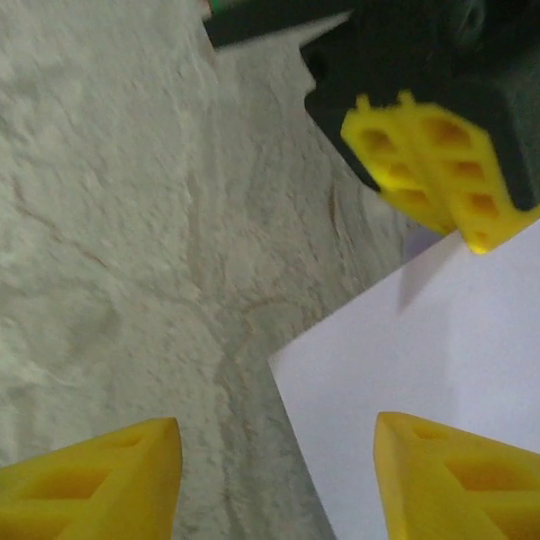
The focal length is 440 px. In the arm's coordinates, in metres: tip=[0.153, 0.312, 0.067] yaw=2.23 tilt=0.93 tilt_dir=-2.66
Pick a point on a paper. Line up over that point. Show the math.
Paper: pixel (498, 345)
Spot straight below the gripper: (241, 453)
Offset right in the picture ≈ 0.081 m
Offset up in the picture ≈ 0.031 m
Picture right, in the arm's axes = (cos(yaw), sin(yaw)) = (cos(2.23), sin(2.23)) = (-0.612, 0.790)
Picture up, in the arm's axes = (-sin(yaw), cos(yaw)) = (-0.790, -0.612)
Move = offset right × picture right + offset up × picture up = 0.081 × (-0.612, 0.790) + 0.031 × (-0.790, -0.612) = (-0.074, 0.045) m
New position = tip + move = (0.153, 0.312) + (-0.074, 0.045) = (0.079, 0.357) m
Distance to move = √((-0.074)² + 0.045²) = 0.087 m
Already lined up (within 0.02 m)? 0.087 ≥ 0.02, so no
